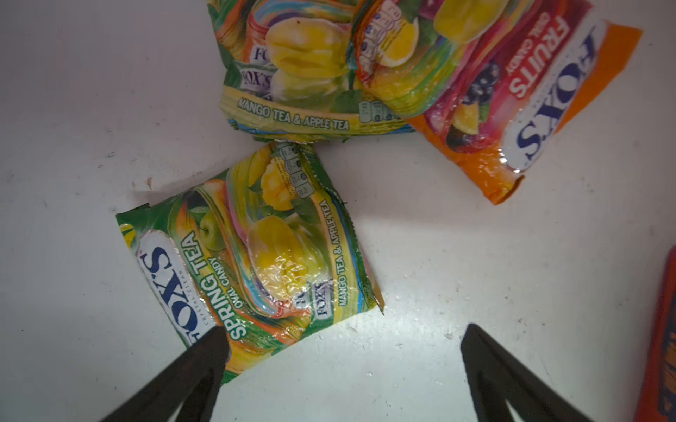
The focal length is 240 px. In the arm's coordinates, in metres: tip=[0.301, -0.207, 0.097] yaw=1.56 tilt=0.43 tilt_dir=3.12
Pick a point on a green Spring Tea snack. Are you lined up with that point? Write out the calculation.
Green Spring Tea snack: at (256, 256)
Where the gripper would land: (337, 285)
Gap right in the image ≈ -0.050 m
Gap up in the image ≈ 0.021 m
Image right, in the arm's axes = (cos(yaw), sin(yaw)) = (cos(1.56), sin(1.56)) = (0.011, 1.000)
Image up, in the arm's axes = (-sin(yaw), cos(yaw)) = (-1.000, 0.011)
Move = gap right * image right + gap up * image up = -0.050 * (0.011, 1.000) + 0.021 * (-1.000, 0.011) = (-0.022, -0.050) m
Goal = tip + move = (0.301, -0.207) + (-0.022, -0.050) = (0.279, -0.257) m
Distance to move = sqrt((-0.022)^2 + (-0.050)^2) = 0.055 m
Lined up (within 0.02 m)? 0.055 >= 0.02, so no
